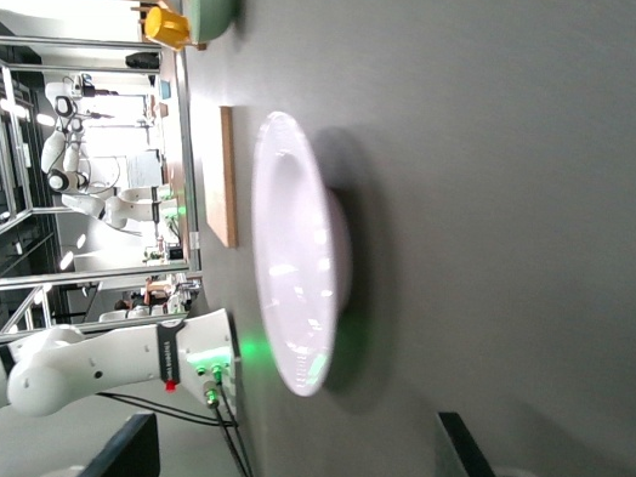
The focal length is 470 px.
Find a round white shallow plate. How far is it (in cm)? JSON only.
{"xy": [299, 227], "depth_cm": 40.2}
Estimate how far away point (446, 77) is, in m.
0.209
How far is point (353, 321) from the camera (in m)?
0.334
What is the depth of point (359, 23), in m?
0.286
